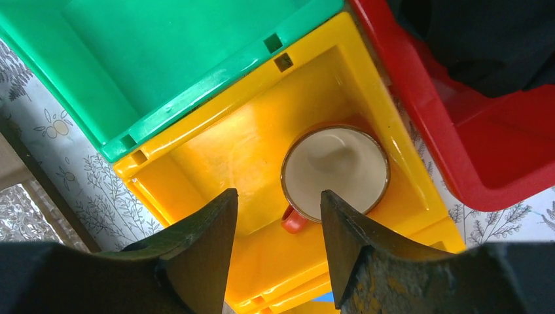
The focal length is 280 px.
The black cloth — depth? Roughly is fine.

about 0.14 m

